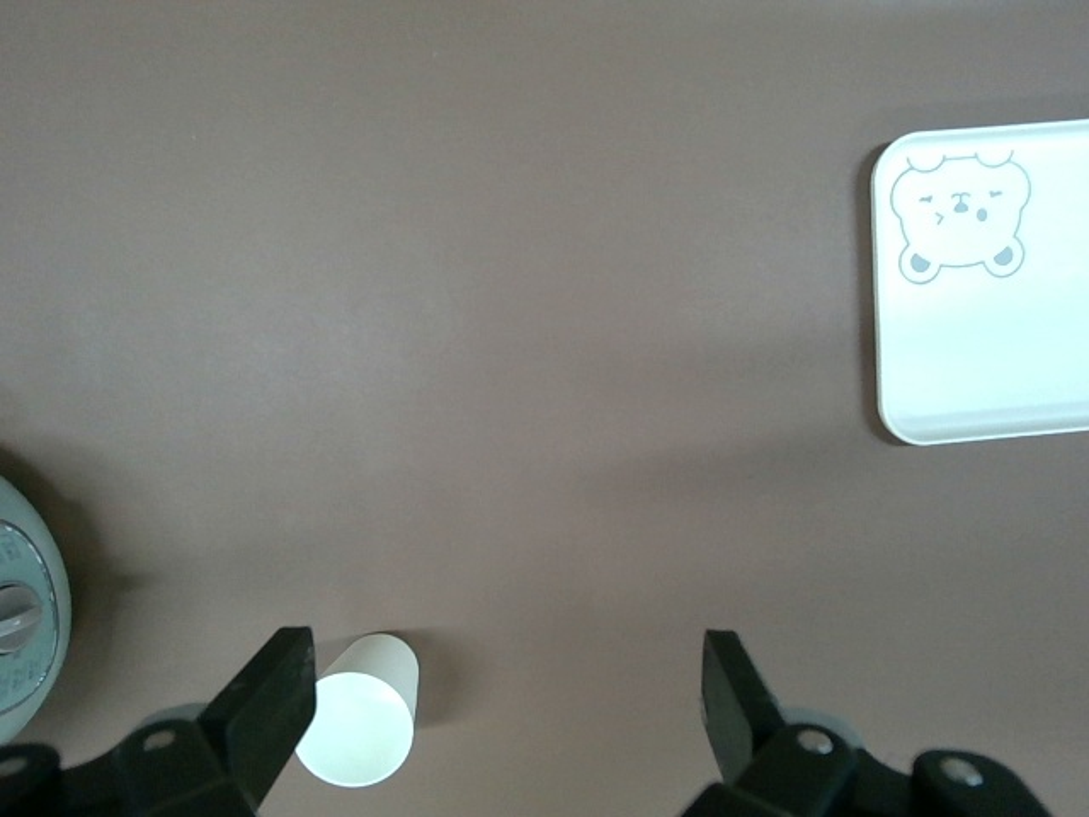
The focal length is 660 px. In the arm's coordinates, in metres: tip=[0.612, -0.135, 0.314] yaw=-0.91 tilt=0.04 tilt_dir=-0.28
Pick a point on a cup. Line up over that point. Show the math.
Cup: pixel (358, 741)
Where the gripper would land: (523, 472)
Gap right in the picture ≈ -0.105 m
Gap up in the picture ≈ -0.154 m
Picture right, in the arm's axes = (cos(yaw), sin(yaw)) = (cos(-0.91), sin(-0.91)) = (0.614, -0.790)
Picture up, in the arm's axes = (-sin(yaw), cos(yaw)) = (0.790, 0.614)
Move = gap right × picture right + gap up × picture up = -0.105 × (0.614, -0.790) + (-0.154) × (0.790, 0.614) = (-0.186, -0.012) m
New position = tip + move = (0.612, -0.135) + (-0.186, -0.012) = (0.426, -0.147) m
Length of the move = √((-0.186)² + (-0.012)²) = 0.186 m
Lined up to begin with (within 0.02 m)? 0.186 ≥ 0.02, so no
